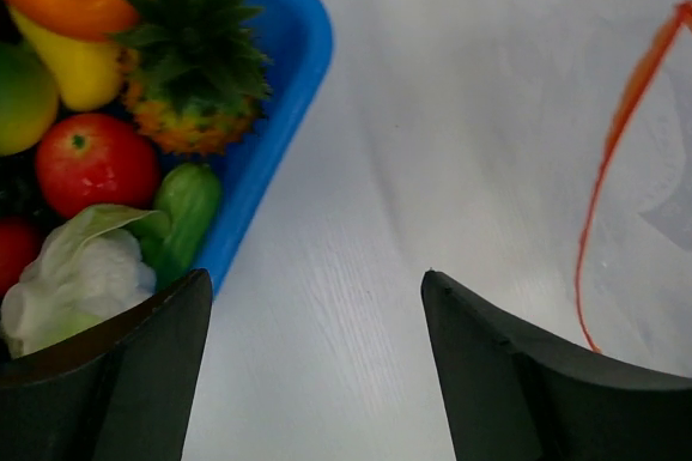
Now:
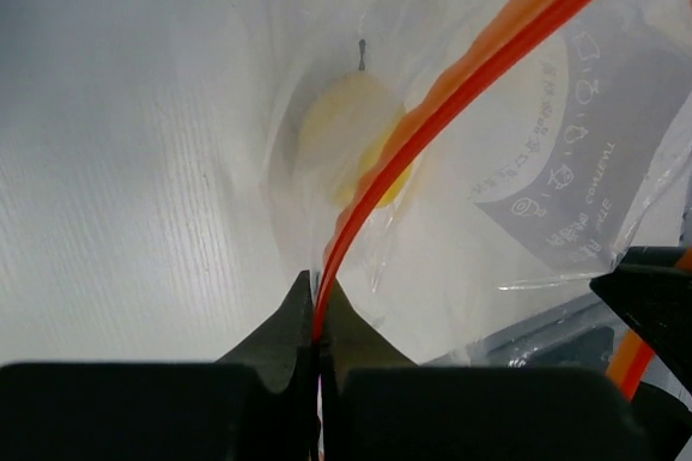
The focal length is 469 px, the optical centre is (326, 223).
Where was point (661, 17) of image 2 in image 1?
out of view
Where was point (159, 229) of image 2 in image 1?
[341, 336]
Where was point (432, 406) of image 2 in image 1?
on the gripper
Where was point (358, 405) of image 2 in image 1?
on the gripper
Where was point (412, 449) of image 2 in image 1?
on the gripper
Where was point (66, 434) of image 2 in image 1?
on the gripper
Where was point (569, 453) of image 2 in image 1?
on the gripper
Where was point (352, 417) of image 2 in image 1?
on the gripper
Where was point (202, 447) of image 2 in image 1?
on the gripper
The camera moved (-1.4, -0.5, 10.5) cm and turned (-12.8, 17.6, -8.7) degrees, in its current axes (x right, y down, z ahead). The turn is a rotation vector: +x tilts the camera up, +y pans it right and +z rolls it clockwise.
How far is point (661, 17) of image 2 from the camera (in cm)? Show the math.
In image 1: out of view, so can't triangulate
Depth by eye ≈ 46.5 cm
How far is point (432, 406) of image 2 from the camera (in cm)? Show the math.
In image 1: it moves with the camera, so can't triangulate
Depth by eye ≈ 3.1 cm
